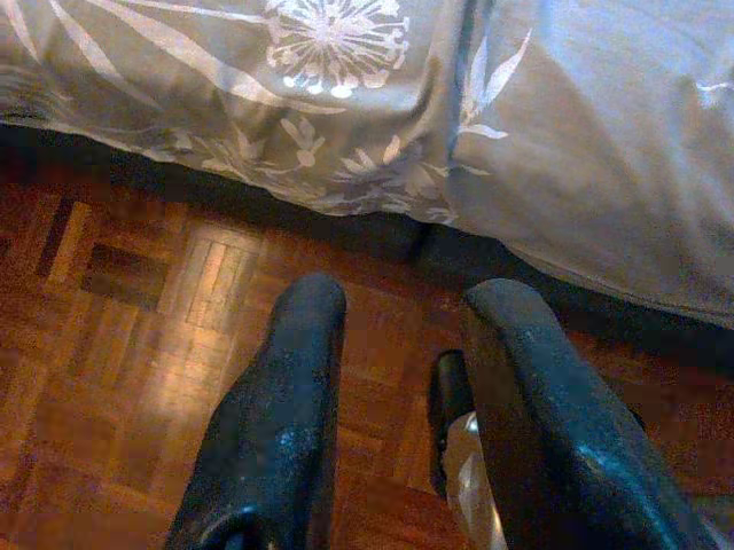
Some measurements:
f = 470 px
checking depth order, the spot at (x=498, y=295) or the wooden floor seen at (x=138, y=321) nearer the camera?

The spot at (x=498, y=295).

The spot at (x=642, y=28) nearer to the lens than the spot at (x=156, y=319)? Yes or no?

Yes.

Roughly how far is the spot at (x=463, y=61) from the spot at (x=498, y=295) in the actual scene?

18.7 cm.

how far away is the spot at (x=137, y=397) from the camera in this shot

68.1 cm.

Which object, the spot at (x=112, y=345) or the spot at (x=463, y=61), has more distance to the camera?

The spot at (x=112, y=345).

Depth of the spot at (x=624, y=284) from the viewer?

34.0 cm.

